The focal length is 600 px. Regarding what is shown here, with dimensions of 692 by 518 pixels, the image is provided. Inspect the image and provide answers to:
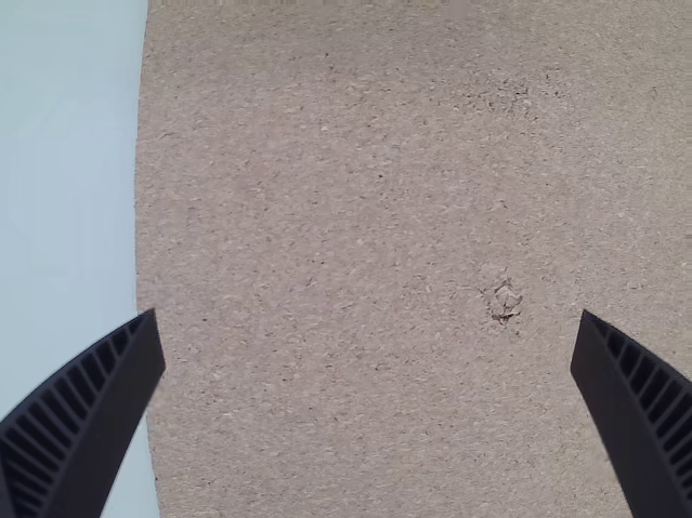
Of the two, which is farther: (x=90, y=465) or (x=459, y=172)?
(x=459, y=172)

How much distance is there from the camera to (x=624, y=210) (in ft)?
0.624

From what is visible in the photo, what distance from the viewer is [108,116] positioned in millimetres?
194

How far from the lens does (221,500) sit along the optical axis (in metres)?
0.182

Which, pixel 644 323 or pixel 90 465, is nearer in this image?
pixel 90 465

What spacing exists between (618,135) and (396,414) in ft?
0.411

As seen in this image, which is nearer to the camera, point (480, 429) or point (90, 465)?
point (90, 465)

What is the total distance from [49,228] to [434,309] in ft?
0.458

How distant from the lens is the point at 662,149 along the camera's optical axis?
0.192 m

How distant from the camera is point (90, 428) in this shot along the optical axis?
0.088m

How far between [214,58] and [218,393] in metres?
0.114

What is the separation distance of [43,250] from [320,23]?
128 mm

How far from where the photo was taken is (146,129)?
19.2 cm

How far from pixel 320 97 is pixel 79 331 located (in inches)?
4.57

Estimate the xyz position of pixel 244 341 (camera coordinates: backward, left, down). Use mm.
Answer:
(-187, 33, 26)

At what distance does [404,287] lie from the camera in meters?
0.188

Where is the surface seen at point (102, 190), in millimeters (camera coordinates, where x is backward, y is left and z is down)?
(-192, 86, -24)

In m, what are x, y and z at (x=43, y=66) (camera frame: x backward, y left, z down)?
(-0.196, 0.122, -0.077)

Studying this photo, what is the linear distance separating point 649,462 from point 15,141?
8.96 inches

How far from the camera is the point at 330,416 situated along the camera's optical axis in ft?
0.606

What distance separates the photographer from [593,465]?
18.5cm
